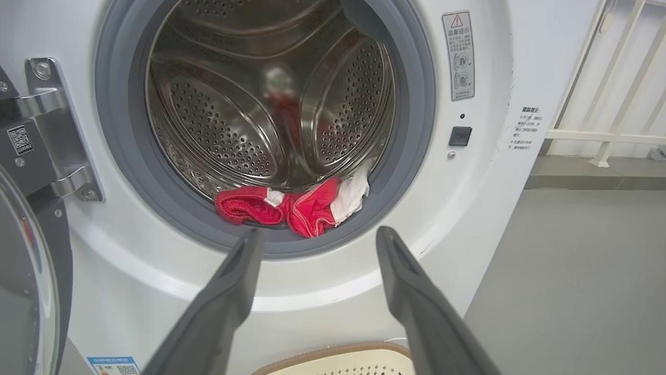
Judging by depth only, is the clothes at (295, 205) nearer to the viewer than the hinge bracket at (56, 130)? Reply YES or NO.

NO

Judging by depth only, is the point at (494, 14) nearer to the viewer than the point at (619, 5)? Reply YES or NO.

YES

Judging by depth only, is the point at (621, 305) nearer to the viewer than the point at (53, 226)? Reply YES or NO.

NO

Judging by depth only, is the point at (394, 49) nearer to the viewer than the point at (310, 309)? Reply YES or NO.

YES

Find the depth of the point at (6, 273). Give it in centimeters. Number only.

18.3

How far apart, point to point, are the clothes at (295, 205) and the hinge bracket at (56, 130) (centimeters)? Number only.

24.9

